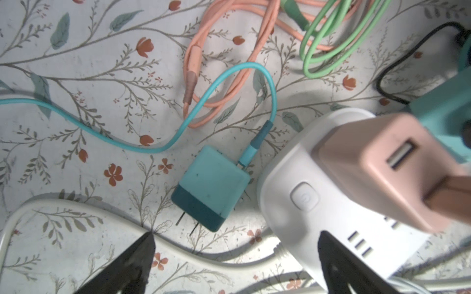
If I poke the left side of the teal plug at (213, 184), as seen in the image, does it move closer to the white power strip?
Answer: Yes
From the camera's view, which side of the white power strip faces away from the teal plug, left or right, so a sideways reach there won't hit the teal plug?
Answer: Right
